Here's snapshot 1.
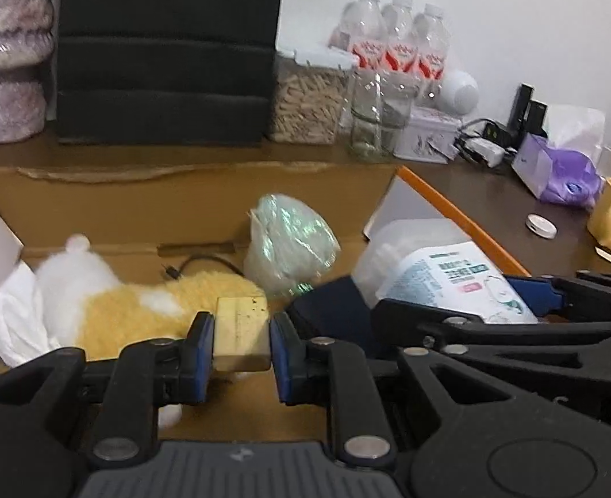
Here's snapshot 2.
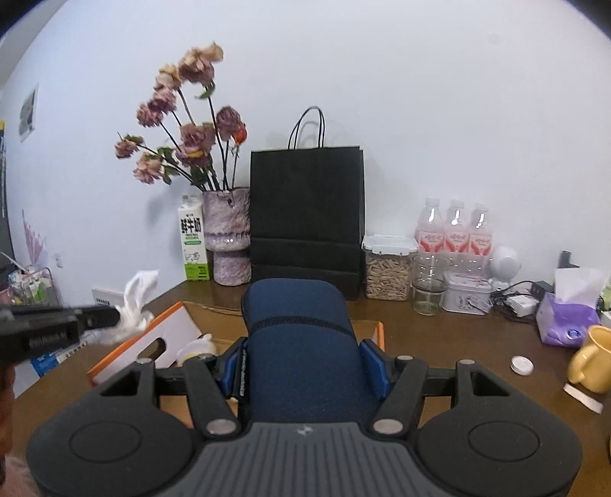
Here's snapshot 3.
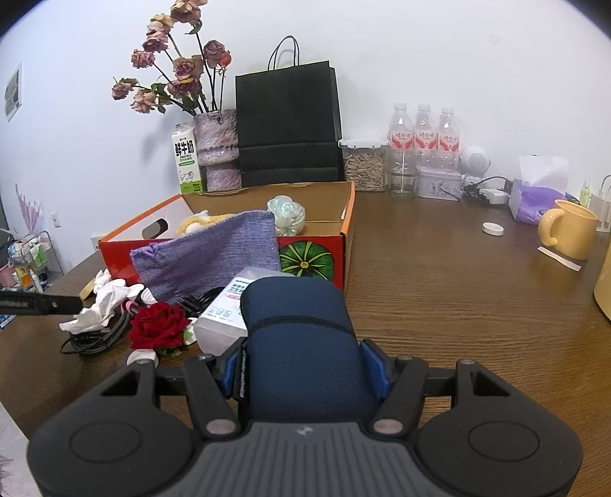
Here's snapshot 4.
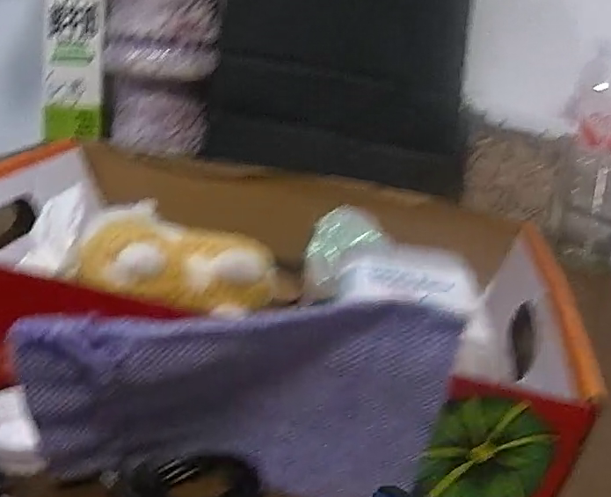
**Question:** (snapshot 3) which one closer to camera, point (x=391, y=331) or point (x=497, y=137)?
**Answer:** It looks like point (x=391, y=331) is nearer.

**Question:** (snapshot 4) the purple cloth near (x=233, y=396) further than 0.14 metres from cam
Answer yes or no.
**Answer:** Yes

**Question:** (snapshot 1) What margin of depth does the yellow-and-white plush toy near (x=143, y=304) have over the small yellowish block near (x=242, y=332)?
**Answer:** by 0.025 metres

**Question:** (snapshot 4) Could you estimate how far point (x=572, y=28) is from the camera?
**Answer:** The depth is 0.671 metres.

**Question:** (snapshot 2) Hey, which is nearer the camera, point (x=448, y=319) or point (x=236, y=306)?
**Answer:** Should be point (x=448, y=319).

